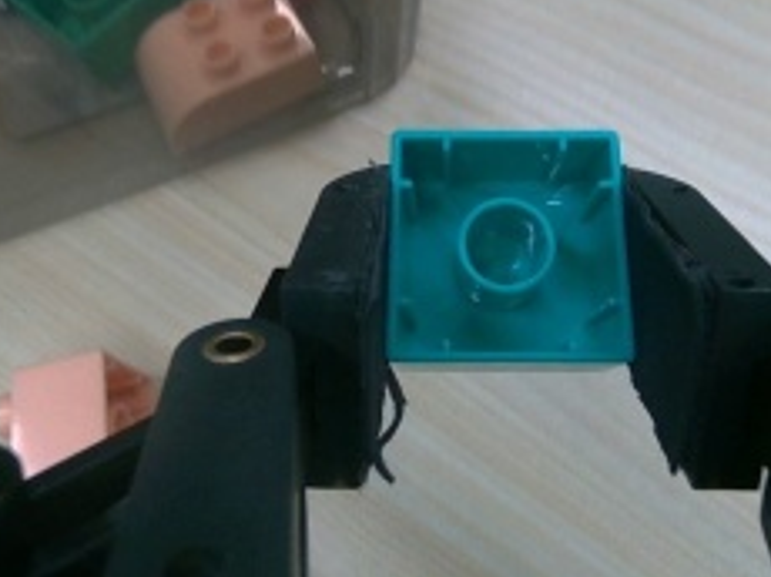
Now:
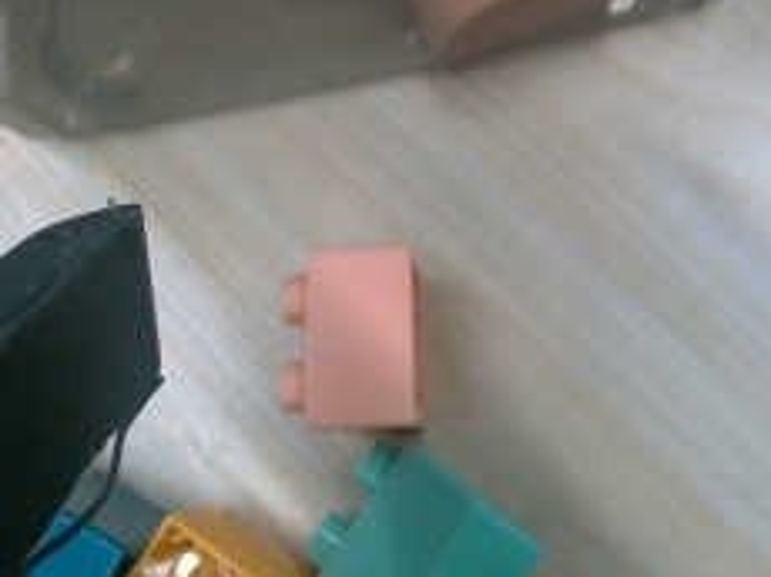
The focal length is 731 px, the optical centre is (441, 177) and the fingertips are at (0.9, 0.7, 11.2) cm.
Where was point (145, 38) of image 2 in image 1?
out of view
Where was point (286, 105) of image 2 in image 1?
[24, 240]
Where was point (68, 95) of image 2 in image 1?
out of view
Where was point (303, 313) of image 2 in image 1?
[8, 426]
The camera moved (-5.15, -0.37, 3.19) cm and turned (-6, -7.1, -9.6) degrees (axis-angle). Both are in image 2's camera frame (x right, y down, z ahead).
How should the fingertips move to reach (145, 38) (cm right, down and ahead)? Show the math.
Same point in image 1: out of view, so can't triangulate
Depth ≈ 13.8 cm
Right of the camera = (x − centre x) × depth ÷ focal length = (145 − 441) × 13.8 ÷ 731 = -5.6 cm
Down from the camera = (y − centre y) × depth ÷ focal length = (38 − 177) × 13.8 ÷ 731 = -2.6 cm
Offset = (right, down, depth) − fingertips = (-5.6, -2.6, 13.8) − (0.9, 0.7, 11.2) = (-6.5, -3.3, 2.6) cm
Between the fingers? no
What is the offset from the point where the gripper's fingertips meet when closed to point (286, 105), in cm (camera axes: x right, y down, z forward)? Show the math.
Same point in image 1: (24, 240)
Lens distortion: small
With the camera's turn undone = (24, 240) rotated by (6, 7.1, 9.6) degrees = (138, 103)
Disparity in x = 138 − 286 = -148 px
Pixels from centre = 138 − 441 = -303 px
Depth = (focal length × move right − pixels from centre × move ahead) ÷ disparity = (731 × (-5.15) − (-303) × 3.19) ÷ (-148) = (-3764.65 − (-966.57)) ÷ (-148) = -2798.08 ÷ (-148) = 18.9 cm
Right of the camera = (x − centre x) × depth ÷ focal length = (286 − 441) × 18.9 ÷ 731 = -4.0 cm
Down from the camera = (y − centre y) × depth ÷ focal length = (105 − 177) × 18.9 ÷ 731 = -1.9 cm
Offset = (right, down, depth) − fingertips = (-4.0, -1.9, 18.9) − (0.9, 0.7, 11.2) = (-4.9, -2.6, 7.7) cm
Between the fingers? no
